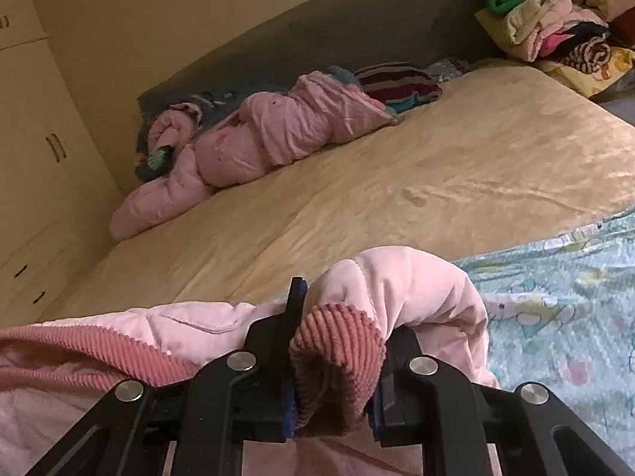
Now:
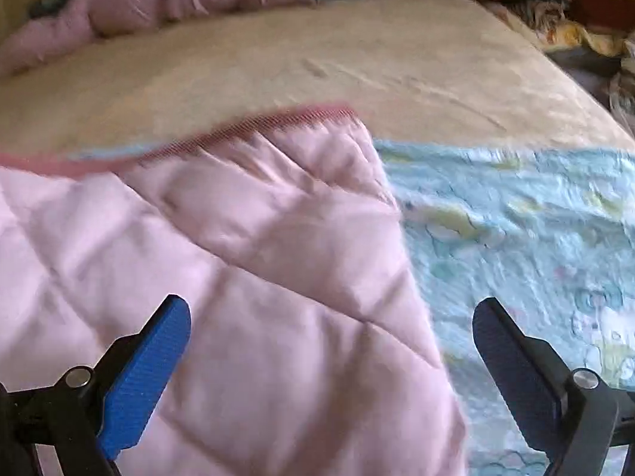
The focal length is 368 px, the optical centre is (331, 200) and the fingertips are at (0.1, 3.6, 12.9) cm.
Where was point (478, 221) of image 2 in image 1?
[553, 304]
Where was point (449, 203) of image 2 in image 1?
[531, 296]
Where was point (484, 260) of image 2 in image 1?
[560, 331]
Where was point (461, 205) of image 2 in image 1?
[540, 294]
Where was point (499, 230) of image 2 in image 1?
[569, 307]
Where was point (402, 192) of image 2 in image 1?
[495, 296]
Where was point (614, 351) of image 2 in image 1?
out of view
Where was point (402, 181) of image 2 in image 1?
[496, 286]
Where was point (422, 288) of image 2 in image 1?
[518, 364]
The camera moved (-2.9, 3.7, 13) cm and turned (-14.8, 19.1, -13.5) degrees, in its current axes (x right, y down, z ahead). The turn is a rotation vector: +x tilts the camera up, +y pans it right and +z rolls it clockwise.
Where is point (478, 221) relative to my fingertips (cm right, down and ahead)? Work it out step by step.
In image 1: (553, 304)
Lens distortion: too large to triangulate
Estimated depth ≈ 30.0 cm
Right of the camera ≈ 12.7 cm
Down from the camera ≈ 1.8 cm
From the fingertips = (right, down, depth) − fingertips = (12.7, 1.8, 30.0) − (0.1, 3.6, 12.9) = (12.6, -1.8, 17.1) cm
Between the fingers? no
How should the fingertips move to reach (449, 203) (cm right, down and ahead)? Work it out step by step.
In image 1: (531, 296)
Lens distortion: too large to triangulate
Estimated depth ≈ 31.6 cm
Right of the camera ≈ 10.5 cm
Down from the camera ≈ 0.3 cm
From the fingertips = (right, down, depth) − fingertips = (10.5, 0.3, 31.6) − (0.1, 3.6, 12.9) = (10.4, -3.3, 18.7) cm
Between the fingers? no
